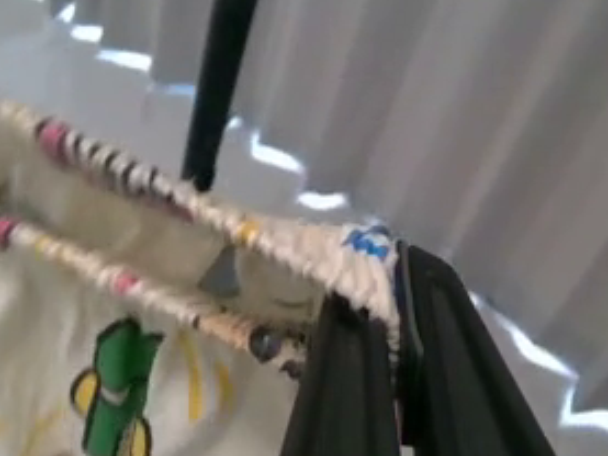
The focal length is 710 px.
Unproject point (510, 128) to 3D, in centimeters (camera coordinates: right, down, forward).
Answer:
(40.7, -19.5, 140.4)

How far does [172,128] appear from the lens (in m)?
1.83

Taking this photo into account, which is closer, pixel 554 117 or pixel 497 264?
pixel 554 117

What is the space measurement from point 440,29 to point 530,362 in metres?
0.74

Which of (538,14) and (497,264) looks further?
(497,264)

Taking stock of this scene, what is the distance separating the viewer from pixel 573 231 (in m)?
1.42

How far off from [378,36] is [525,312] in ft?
2.24

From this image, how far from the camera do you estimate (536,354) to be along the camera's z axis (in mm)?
1562

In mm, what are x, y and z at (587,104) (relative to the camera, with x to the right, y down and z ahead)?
(515, -224, 1291)

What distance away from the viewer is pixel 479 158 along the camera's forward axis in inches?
58.69

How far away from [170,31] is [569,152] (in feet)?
3.46

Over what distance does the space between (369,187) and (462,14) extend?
0.49 meters

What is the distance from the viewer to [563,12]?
4.134ft

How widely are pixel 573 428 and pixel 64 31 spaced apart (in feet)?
5.42

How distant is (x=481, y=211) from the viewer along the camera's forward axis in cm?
149.4

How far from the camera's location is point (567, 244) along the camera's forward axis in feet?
4.71

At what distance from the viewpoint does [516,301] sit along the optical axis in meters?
1.58

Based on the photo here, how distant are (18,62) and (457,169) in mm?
1137

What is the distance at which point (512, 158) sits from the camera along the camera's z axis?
4.634 feet

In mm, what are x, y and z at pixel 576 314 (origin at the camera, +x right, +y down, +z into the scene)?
(583, 185, 1487)
